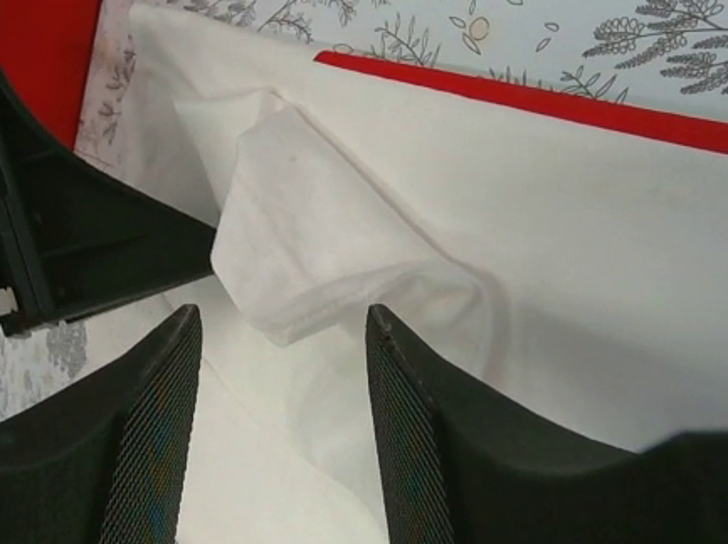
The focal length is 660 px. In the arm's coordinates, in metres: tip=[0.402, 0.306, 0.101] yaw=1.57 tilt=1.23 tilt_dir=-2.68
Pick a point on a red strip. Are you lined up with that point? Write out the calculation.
Red strip: pixel (681, 130)
Where the gripper would land if lowered vertically: (464, 319)
Error right in the image ≈ 0.059 m
Error up in the image ≈ 0.044 m
Image right, in the arm's axes = (cos(yaw), sin(yaw)) = (cos(1.57), sin(1.57)) = (0.001, 1.000)
Image up, in the arm's axes = (-sin(yaw), cos(yaw)) = (-1.000, 0.001)
Move = error right × image right + error up × image up = 0.059 × (0.001, 1.000) + 0.044 × (-1.000, 0.001) = (-0.044, 0.059) m
New position = tip + move = (0.402, 0.306) + (-0.044, 0.059) = (0.358, 0.365) m
Length of the move = √((-0.044)² + 0.059²) = 0.074 m
Lined up (within 0.02 m)? 0.074 ≥ 0.02, so no
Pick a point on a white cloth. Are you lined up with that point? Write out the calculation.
White cloth: pixel (629, 284)
Where the gripper would land if lowered vertically: (464, 319)
Error right in the image ≈ 0.043 m
Error up in the image ≈ 0.008 m
Image right, in the arm's axes = (cos(yaw), sin(yaw)) = (cos(1.57), sin(1.57)) = (0.001, 1.000)
Image up, in the arm's axes = (-sin(yaw), cos(yaw)) = (-1.000, 0.001)
Move = error right × image right + error up × image up = 0.043 × (0.001, 1.000) + 0.008 × (-1.000, 0.001) = (-0.008, 0.043) m
New position = tip + move = (0.402, 0.306) + (-0.008, 0.043) = (0.394, 0.349) m
Length of the move = √((-0.008)² + 0.043²) = 0.044 m
Lined up (within 0.02 m)? 0.044 ≥ 0.02, so no
